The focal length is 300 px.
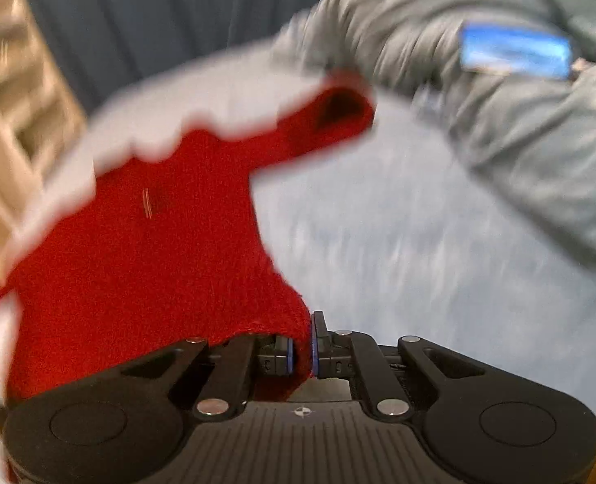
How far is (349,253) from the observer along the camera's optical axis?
316 mm

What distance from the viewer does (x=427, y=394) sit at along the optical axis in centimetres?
6.4

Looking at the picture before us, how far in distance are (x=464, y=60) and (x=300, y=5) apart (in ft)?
3.512

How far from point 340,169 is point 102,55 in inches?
52.23

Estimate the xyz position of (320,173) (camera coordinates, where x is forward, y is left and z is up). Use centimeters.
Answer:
(41.7, -3.1, 9.6)

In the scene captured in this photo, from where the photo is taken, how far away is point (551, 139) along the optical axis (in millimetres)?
228

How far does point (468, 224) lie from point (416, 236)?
6.5 cm

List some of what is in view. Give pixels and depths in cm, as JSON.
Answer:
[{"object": "phone", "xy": [515, 52], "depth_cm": 25.3}]

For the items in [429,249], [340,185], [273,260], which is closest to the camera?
[429,249]

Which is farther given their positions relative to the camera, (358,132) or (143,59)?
(143,59)

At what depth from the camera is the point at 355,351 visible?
0.276 ft

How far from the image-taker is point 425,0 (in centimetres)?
35.6

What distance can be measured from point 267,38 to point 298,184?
1.089m

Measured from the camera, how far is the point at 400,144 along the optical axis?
1.394 feet

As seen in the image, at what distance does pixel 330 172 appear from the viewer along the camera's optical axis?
0.414 meters

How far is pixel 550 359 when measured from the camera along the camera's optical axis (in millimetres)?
188

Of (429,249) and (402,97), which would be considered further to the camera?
(402,97)

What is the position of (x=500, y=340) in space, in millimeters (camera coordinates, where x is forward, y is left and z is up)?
(215, -177, -86)
